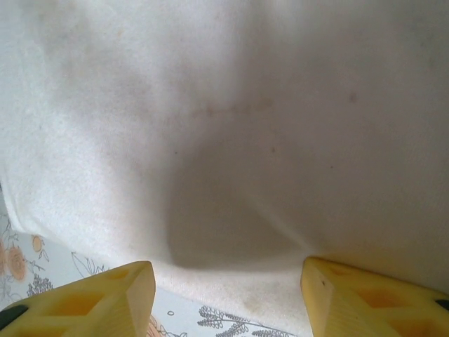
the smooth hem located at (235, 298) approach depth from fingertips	0.012 m.
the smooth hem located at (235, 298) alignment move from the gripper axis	Right 0.003 m / down 0.027 m.
